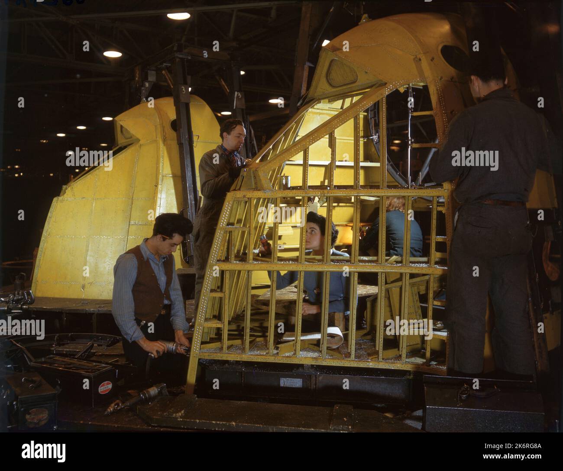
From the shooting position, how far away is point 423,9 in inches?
228

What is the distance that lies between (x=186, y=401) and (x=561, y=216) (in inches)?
134

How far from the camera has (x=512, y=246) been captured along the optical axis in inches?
140

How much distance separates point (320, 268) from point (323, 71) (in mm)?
1929

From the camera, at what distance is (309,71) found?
6.80 meters

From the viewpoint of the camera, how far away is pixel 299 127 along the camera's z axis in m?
5.19

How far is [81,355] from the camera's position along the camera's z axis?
473 cm

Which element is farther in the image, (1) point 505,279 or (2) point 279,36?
(2) point 279,36

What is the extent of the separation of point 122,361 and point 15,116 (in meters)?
14.6

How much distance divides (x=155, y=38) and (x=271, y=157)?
930 cm

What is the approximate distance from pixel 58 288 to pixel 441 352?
5713mm

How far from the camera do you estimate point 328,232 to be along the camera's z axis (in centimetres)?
420

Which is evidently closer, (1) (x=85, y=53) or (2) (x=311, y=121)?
(2) (x=311, y=121)

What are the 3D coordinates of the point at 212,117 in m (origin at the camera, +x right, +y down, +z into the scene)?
(-1.15, -1.99, 8.43)

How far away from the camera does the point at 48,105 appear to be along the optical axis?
54.2 ft

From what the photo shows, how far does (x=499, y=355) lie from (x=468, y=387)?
0.52 m

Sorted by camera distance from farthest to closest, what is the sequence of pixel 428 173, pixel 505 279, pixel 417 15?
pixel 428 173 > pixel 417 15 > pixel 505 279

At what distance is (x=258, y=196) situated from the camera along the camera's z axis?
4230 mm

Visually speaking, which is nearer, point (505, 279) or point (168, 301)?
point (505, 279)

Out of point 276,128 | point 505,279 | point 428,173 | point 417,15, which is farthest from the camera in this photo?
point 276,128

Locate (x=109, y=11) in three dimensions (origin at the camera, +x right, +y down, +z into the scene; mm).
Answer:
(-3445, -4484, 10070)

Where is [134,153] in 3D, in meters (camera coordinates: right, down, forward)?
(-2.32, -1.30, 7.93)
